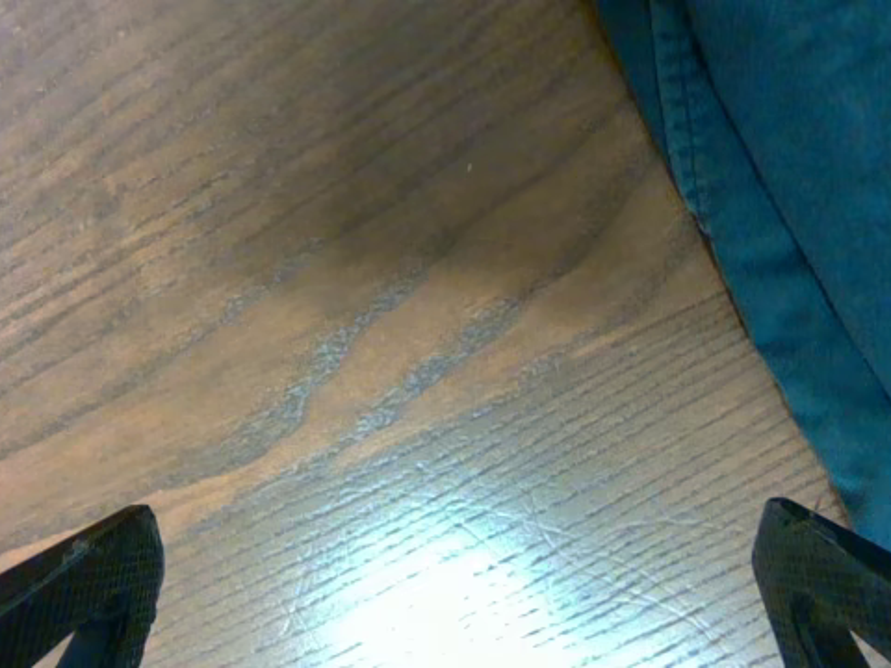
how far in front of the tool tip is the navy garment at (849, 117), along the approach
A rough figure will do. Tell me briefly.
9cm or so.
Is the target, the navy garment, left or right of where the fingers are? Tell me briefly.
Should be right.
camera image wise should i go up or down to be aiming at the navy garment
Tell me briefly.
It's up.
